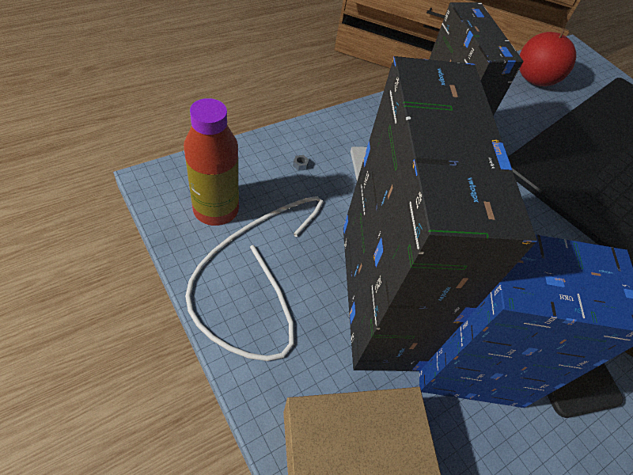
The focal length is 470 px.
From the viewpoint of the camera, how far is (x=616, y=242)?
524 mm

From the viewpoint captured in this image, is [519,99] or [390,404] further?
[519,99]

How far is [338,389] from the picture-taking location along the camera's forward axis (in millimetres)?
403

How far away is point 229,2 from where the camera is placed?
2.182m

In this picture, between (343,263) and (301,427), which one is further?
(343,263)

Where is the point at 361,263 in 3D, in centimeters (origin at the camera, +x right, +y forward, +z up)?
(3.9, 40.1, -2.2)

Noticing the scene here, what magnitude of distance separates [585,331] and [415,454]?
0.476 ft

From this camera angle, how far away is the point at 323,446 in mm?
334

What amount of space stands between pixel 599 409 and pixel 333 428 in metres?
0.248

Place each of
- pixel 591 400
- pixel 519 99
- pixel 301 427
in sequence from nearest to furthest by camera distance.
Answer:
pixel 301 427
pixel 591 400
pixel 519 99

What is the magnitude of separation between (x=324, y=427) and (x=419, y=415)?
74mm

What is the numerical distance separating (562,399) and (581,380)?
0.098 ft

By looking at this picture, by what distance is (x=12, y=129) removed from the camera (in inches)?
62.27

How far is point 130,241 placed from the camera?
139.5 cm

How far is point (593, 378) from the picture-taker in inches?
16.95

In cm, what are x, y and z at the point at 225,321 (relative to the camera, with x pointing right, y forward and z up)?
(-8.2, 42.5, -7.6)

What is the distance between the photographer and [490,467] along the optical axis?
383mm

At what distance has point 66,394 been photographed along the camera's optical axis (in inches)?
44.55

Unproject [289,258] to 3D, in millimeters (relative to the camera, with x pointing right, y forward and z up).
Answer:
(-27, 472, -21)

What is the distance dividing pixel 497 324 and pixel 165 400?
1.043m

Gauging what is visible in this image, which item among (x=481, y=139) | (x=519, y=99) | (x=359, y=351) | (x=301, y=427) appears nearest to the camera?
(x=481, y=139)

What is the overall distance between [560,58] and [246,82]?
4.669 feet

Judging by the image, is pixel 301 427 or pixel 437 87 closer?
pixel 437 87
